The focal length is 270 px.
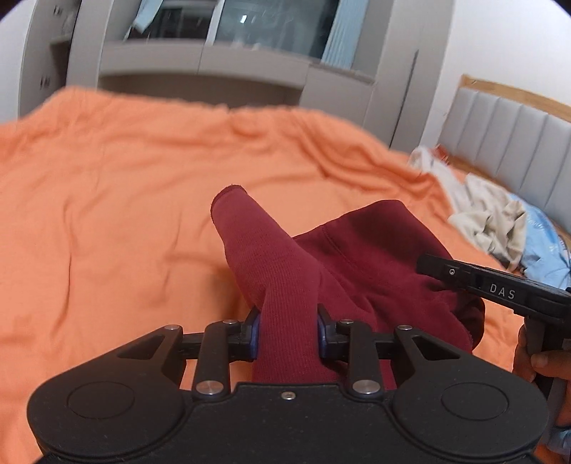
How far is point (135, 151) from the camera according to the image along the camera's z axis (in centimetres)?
59.5

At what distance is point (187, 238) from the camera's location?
0.36 m

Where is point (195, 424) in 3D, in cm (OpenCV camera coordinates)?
(-2.0, 3.8, 4.6)

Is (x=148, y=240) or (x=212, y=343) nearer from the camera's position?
(x=212, y=343)

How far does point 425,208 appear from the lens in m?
0.69

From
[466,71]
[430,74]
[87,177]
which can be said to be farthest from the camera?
[430,74]

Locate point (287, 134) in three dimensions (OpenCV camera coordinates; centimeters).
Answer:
(-0.7, -33.8, 76.1)

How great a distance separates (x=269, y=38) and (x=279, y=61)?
984 mm

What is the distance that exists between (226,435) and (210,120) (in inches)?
33.13

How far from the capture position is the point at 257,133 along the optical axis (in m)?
0.74

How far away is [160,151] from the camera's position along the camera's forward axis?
0.62 metres

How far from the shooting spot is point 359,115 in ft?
5.46

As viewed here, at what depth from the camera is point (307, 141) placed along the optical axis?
2.503 ft

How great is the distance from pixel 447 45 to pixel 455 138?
3.445 feet

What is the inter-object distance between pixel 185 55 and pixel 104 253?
1541 mm

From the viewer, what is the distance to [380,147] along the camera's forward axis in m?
0.79

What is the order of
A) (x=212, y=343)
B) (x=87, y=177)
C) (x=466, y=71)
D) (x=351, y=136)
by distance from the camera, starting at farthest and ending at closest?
1. (x=466, y=71)
2. (x=351, y=136)
3. (x=87, y=177)
4. (x=212, y=343)

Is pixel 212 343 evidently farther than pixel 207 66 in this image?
No

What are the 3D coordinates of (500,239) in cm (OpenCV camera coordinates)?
(57.2, -1.9, 55.9)

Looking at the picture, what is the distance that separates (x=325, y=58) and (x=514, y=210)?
6.216 ft

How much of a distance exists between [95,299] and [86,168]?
1.432 feet

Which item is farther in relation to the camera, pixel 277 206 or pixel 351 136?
pixel 351 136

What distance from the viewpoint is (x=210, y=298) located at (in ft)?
0.91
